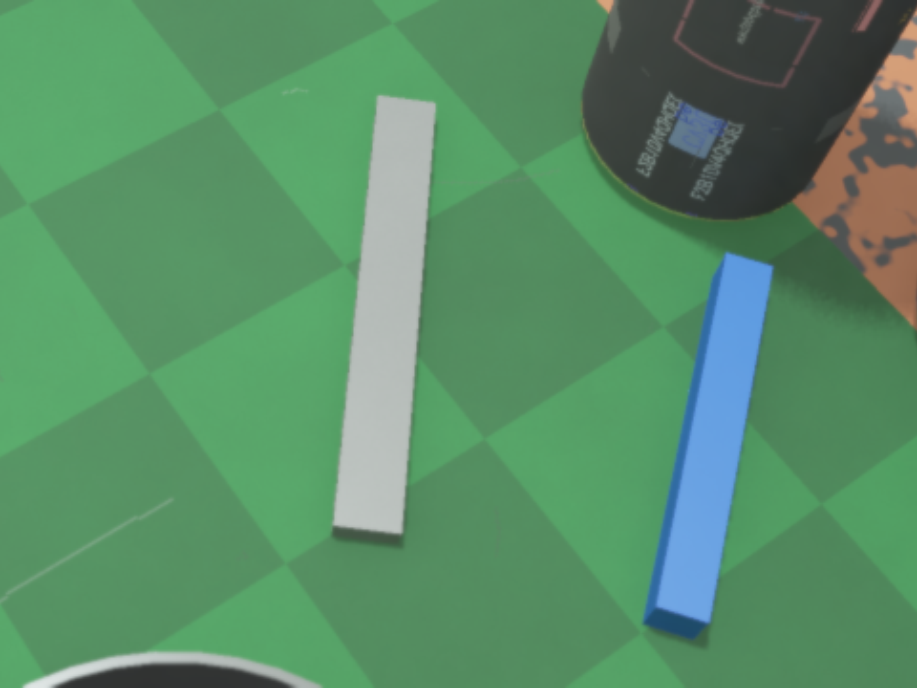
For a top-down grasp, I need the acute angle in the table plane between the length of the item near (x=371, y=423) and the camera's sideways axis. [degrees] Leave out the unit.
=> 87
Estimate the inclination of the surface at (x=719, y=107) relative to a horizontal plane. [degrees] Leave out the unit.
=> 90
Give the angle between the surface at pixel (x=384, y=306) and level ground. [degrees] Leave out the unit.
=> 0
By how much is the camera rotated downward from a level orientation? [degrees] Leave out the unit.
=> 59
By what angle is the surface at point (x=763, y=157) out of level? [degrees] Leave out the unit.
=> 90
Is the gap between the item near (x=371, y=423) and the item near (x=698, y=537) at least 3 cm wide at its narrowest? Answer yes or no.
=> yes
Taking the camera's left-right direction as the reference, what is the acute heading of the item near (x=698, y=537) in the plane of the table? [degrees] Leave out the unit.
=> 76
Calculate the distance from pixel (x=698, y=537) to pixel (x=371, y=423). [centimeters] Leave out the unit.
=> 6
